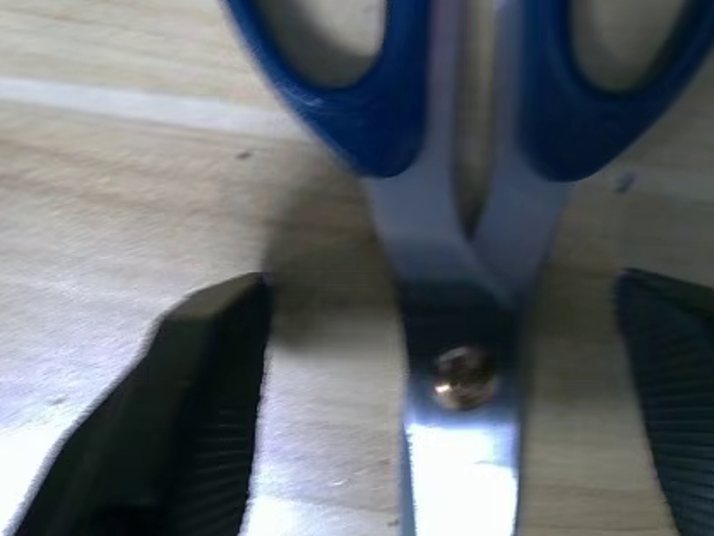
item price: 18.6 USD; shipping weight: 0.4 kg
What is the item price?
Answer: 18.6 USD
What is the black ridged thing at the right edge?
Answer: A gripper finger
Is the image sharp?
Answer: No, the image is rather blurry.
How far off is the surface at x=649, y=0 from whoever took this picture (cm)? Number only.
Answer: 9.8
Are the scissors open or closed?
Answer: Closed or nearly closed
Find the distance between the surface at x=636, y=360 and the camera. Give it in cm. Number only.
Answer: 9.7
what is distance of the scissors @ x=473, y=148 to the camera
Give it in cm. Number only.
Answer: 9.9
